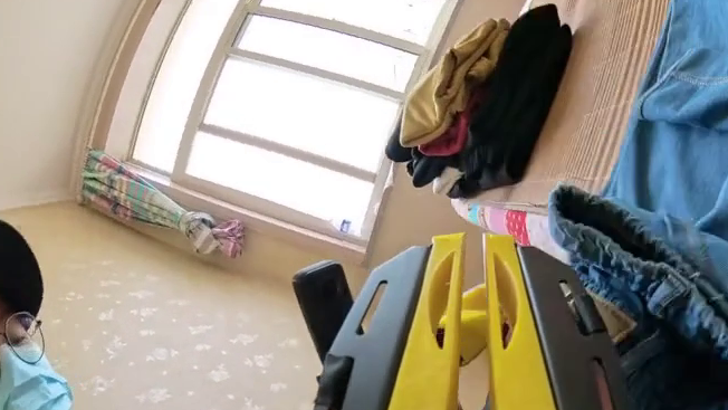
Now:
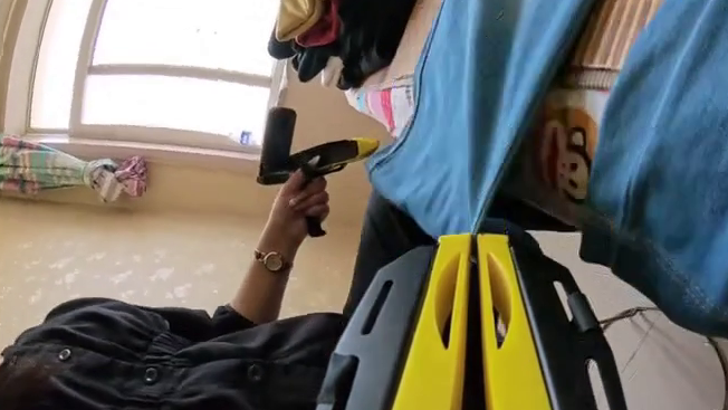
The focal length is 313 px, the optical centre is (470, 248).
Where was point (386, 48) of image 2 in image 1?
[516, 169]
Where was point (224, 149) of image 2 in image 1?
[324, 233]
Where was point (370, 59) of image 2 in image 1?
[494, 176]
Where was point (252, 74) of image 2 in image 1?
[360, 168]
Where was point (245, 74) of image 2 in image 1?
[352, 167]
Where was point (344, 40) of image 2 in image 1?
[469, 154]
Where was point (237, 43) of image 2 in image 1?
[347, 137]
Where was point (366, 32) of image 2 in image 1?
[496, 151]
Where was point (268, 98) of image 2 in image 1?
[372, 193]
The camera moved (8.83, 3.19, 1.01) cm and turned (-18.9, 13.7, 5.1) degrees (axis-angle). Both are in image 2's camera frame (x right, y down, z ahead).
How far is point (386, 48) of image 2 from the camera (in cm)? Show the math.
Same point in image 1: (516, 169)
Lens distortion: too large to triangulate
Estimated depth ≈ 51.9 cm
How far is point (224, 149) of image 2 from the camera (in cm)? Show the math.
Same point in image 1: (324, 233)
Lens distortion: too large to triangulate
Estimated depth ≈ 144.2 cm
